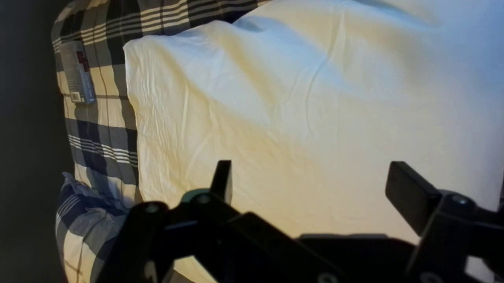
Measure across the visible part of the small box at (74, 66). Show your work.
True size: about 17.8 cm
Edge pixels: (69, 41), (83, 103)
Size in the image = sqrt((83 - 69)^2 + (103 - 41)^2) = 64 px
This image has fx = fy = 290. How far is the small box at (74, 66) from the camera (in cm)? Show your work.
Depth = focal length * true size / size in the image = 290 * 17.8 / 64 = 80.7 cm
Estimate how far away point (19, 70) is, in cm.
185.4
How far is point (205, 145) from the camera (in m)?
0.39
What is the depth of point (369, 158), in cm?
25.1
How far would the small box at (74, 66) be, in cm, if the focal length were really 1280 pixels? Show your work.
Depth = focal length * true size / size in the image = 1280 * 17.8 / 64 = 356.0 cm
